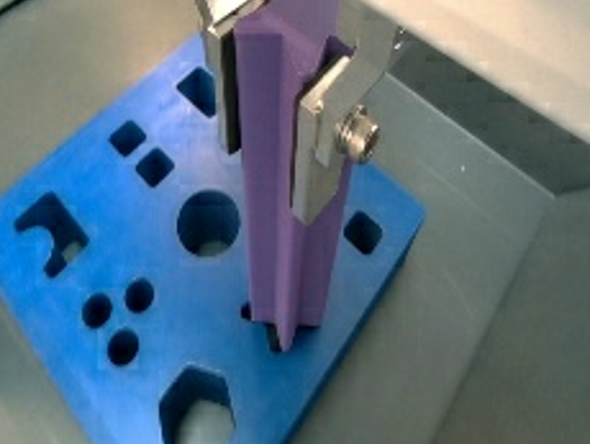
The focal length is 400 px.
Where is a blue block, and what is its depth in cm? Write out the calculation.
Location: (109, 245)
Opposite edges: (20, 183), (315, 397)
Size in the image = √((315 − 20)² + (397 − 183)²) = 364 px
True size ≈ 23.4 cm
Distance from the camera = focal length × true size ÷ size in the image = 400 × 23.4 ÷ 364 = 25.7 cm
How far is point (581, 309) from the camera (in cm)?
25.2
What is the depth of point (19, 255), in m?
0.26
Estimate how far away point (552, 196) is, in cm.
34.8
